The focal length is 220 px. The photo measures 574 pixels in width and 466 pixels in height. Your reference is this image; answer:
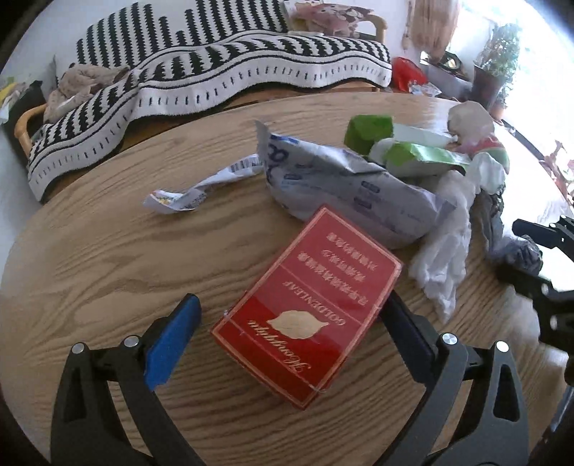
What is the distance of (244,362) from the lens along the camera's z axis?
3.11 inches

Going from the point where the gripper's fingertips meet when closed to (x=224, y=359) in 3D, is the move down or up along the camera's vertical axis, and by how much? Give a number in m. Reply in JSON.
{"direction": "down", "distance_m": 0.032}

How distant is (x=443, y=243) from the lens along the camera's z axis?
9.7 centimetres

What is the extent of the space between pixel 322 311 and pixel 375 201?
2.53 inches

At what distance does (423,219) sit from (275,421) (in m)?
0.131

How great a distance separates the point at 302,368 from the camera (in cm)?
7.7

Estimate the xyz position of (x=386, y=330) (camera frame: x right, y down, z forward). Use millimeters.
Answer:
(54, 54, 105)

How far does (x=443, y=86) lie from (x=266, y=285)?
276.9 cm

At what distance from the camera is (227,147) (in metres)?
0.203

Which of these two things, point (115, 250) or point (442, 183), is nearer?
point (442, 183)

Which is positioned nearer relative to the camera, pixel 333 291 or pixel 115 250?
pixel 333 291

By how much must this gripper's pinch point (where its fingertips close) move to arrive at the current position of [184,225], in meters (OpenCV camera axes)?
(-0.076, -0.040, 0.018)

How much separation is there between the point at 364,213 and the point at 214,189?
4.51 inches

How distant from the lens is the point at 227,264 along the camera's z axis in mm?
131

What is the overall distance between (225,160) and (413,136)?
0.520 feet

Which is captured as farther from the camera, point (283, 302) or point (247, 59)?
point (247, 59)

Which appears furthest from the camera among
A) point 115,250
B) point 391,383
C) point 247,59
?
point 247,59

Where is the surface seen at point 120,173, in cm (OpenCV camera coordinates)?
(-19.5, -6.9, 19.5)

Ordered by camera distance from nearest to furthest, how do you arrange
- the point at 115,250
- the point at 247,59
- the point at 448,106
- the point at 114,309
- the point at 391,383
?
the point at 391,383
the point at 114,309
the point at 115,250
the point at 448,106
the point at 247,59

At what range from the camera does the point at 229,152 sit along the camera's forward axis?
198mm

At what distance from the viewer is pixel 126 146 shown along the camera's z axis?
1.767 feet

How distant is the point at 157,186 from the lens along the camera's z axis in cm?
17.6

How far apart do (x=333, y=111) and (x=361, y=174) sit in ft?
0.618

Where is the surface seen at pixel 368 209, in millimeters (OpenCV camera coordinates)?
(44, -13, 116)

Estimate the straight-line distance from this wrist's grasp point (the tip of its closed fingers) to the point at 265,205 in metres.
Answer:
0.062

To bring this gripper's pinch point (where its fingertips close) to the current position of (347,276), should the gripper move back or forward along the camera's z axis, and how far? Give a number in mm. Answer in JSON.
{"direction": "back", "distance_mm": 31}

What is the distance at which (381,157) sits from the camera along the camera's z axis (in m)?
0.123
